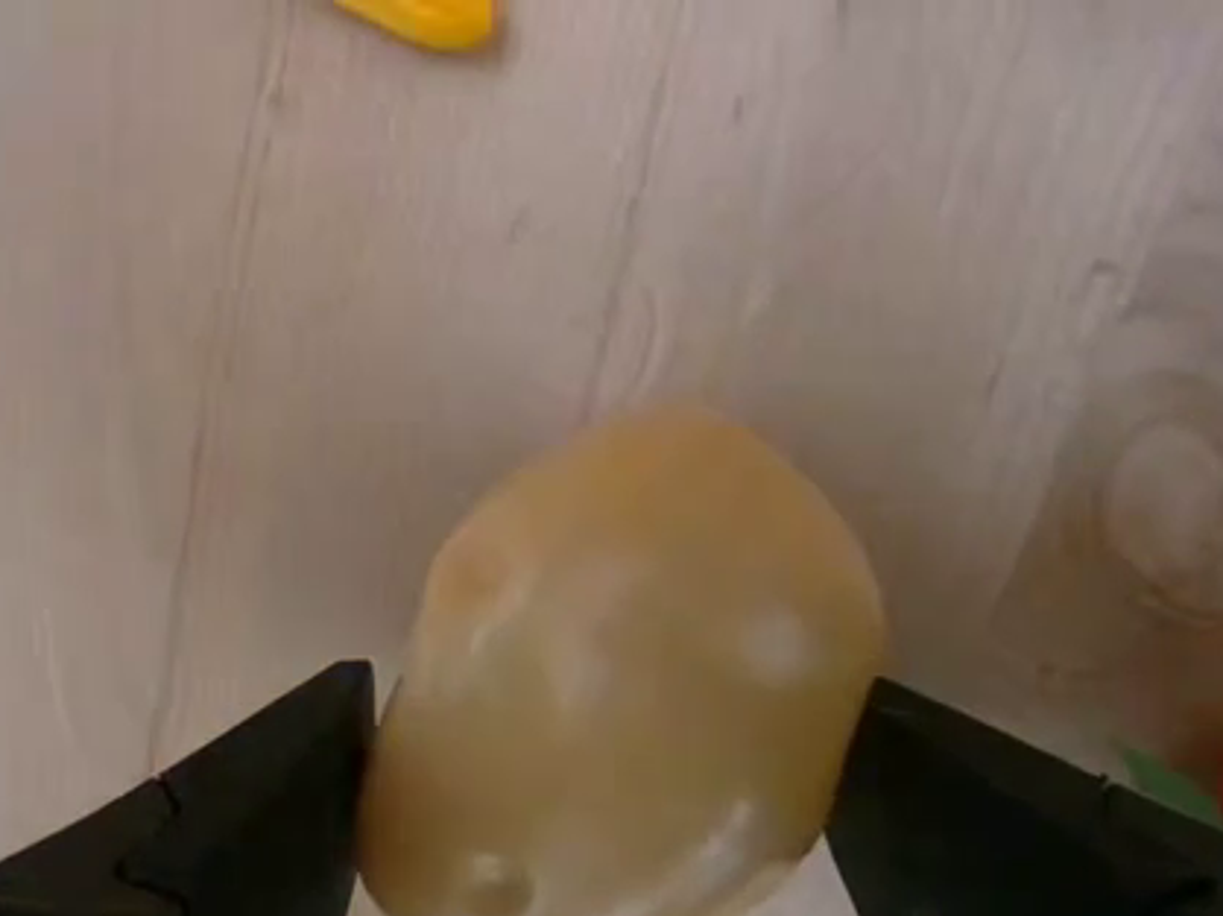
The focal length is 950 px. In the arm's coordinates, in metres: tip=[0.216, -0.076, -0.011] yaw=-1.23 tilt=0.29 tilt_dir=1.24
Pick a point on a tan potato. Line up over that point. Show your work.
Tan potato: pixel (621, 697)
Going straight down, the gripper lands at: (570, 701)
Offset right in the picture: about 0.008 m
Offset up in the picture: about 0.011 m
Picture right, in the arm's axes = (cos(yaw), sin(yaw)) = (cos(-1.23), sin(-1.23)) = (0.334, -0.942)
Picture up, in the arm's axes = (-sin(yaw), cos(yaw)) = (0.942, 0.334)
Move = offset right * picture right + offset up * picture up = 0.008 * (0.334, -0.942) + 0.011 * (0.942, 0.334) = (0.013, -0.004) m
Goal = tip + move = (0.216, -0.076) + (0.013, -0.004) = (0.229, -0.080) m
Distance to move = sqrt(0.013^2 + (-0.004)^2) = 0.014 m
Lined up before the move (within 0.02 m)? 0.014 < 0.02, so yes
